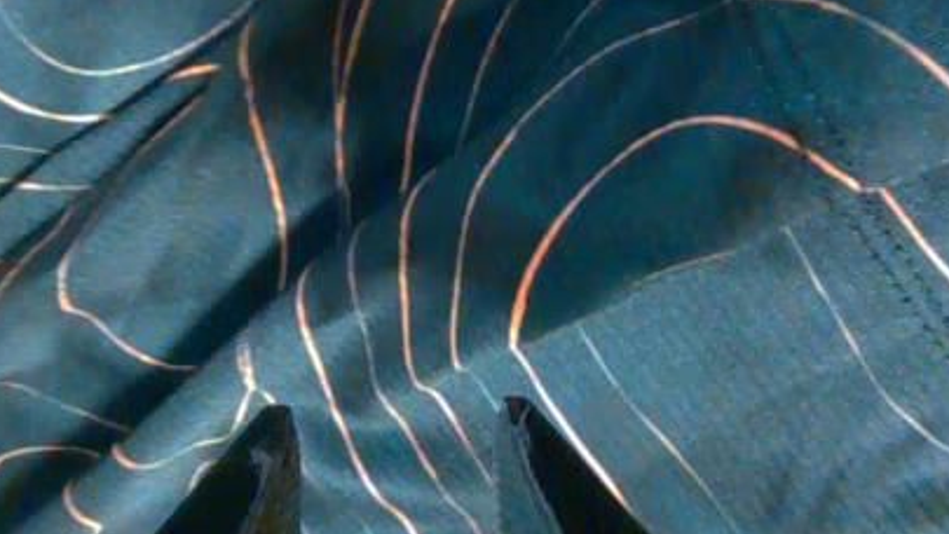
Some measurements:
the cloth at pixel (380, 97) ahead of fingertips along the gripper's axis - 0.034 m.
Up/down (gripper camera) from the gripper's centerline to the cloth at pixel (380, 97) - Up.
